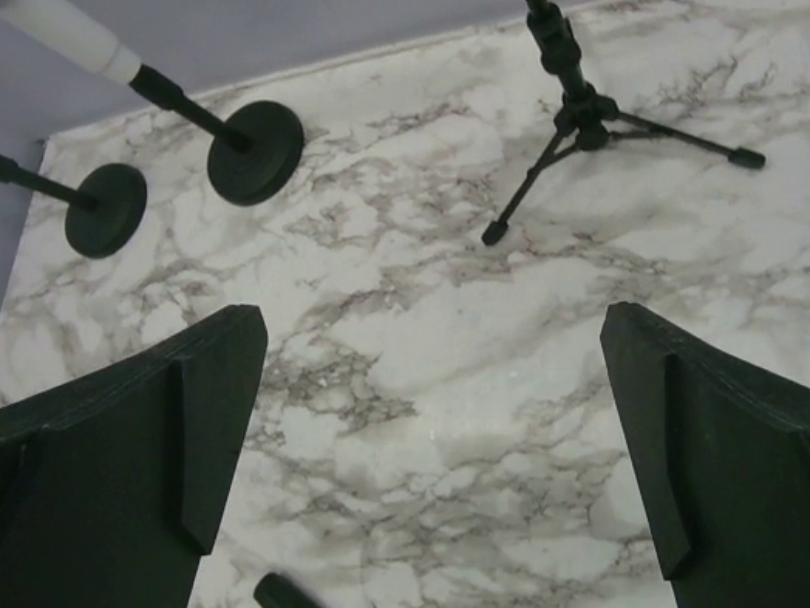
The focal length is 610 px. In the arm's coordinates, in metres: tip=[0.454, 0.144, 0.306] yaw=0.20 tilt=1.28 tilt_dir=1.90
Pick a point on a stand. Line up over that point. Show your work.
Stand: at (585, 112)
Where the gripper would land: (623, 421)
Offset right in the image: about 0.007 m (measured in the arm's xy plane; from this camera angle, the point appears left of the landing spot)
Offset up in the image: about 0.189 m
Image right, in the arm's axes = (cos(yaw), sin(yaw)) = (cos(0.20), sin(0.20)) = (0.980, 0.199)
Image up, in the arm's axes = (-sin(yaw), cos(yaw)) = (-0.199, 0.980)
Move = offset right * image right + offset up * image up = 0.007 * (0.980, 0.199) + 0.189 * (-0.199, 0.980) = (-0.031, 0.187) m
New position = tip + move = (0.454, 0.144) + (-0.031, 0.187) = (0.423, 0.331) m
Length of the move = sqrt((-0.031)^2 + 0.187^2) = 0.190 m
Lined up already (within 0.02 m)? 0.190 >= 0.02, so no
